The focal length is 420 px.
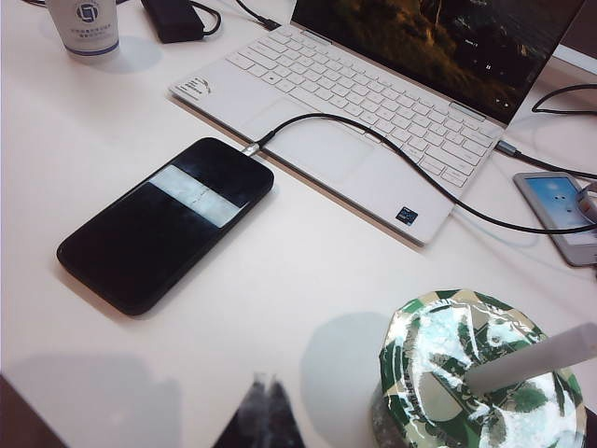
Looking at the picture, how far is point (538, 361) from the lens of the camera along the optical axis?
0.154m

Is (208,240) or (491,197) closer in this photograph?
(208,240)

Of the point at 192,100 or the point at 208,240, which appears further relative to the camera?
the point at 192,100

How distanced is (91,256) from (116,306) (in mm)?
42

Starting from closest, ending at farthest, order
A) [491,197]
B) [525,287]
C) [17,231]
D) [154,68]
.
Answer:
[17,231], [525,287], [491,197], [154,68]

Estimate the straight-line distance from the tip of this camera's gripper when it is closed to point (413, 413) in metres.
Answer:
0.104

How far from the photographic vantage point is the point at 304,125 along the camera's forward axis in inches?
16.59

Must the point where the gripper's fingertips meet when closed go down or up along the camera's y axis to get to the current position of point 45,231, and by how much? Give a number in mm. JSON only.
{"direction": "up", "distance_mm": 31}

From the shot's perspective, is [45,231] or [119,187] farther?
[119,187]

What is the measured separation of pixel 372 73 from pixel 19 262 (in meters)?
0.397

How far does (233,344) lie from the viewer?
0.281 metres

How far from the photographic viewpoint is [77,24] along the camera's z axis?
1.348ft

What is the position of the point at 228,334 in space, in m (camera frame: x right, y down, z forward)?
(-0.051, 0.075, 0.284)

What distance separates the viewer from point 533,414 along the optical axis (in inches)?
7.13

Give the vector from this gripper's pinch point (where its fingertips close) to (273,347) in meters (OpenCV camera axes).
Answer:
(-0.011, 0.046, 0.187)

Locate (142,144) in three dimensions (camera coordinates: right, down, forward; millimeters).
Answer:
(-146, -71, 385)

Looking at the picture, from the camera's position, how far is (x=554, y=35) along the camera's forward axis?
1.375 ft

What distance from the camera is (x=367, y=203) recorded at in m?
0.367

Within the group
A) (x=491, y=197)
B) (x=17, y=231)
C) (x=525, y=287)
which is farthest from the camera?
(x=491, y=197)

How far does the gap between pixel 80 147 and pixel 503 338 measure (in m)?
0.357

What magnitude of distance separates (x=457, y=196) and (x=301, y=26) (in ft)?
1.015

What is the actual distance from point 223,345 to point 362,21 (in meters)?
0.410

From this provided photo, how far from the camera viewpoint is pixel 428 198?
0.381 metres

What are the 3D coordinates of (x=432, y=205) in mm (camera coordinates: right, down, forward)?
(113, -15, 375)

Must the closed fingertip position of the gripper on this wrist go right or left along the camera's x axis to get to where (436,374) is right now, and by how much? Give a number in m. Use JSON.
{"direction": "right", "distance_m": 0.067}

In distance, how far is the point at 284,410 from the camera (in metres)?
0.259

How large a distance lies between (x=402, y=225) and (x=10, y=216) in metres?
0.305
